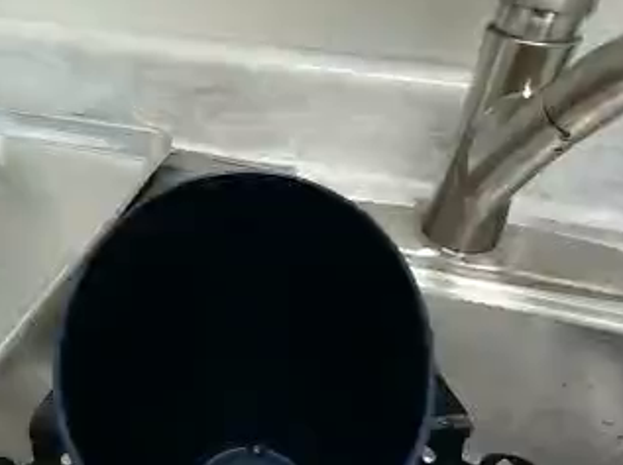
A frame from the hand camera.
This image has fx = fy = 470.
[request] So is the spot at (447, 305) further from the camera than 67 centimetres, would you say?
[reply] no
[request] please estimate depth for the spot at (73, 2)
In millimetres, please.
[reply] 413 millimetres
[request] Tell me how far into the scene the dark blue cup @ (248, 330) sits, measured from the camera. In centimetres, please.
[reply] 16.7 centimetres
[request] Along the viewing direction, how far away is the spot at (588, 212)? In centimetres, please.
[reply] 41.5 centimetres
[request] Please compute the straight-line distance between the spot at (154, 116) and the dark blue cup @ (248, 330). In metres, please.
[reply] 0.337 metres
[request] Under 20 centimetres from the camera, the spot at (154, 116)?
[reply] no
